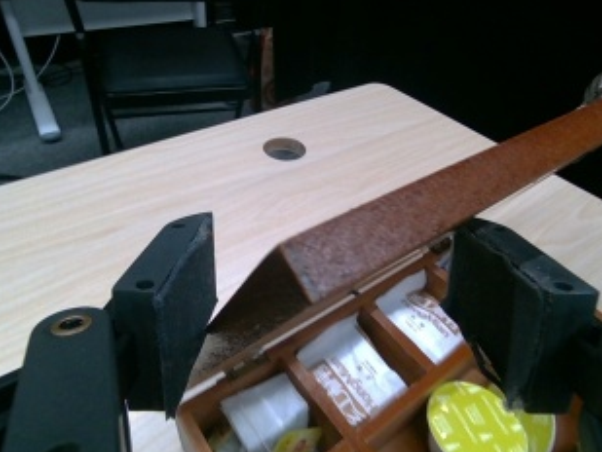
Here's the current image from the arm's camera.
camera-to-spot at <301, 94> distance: 177 centimetres
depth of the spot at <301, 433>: 21 centimetres
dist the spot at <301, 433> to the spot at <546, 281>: 18 centimetres
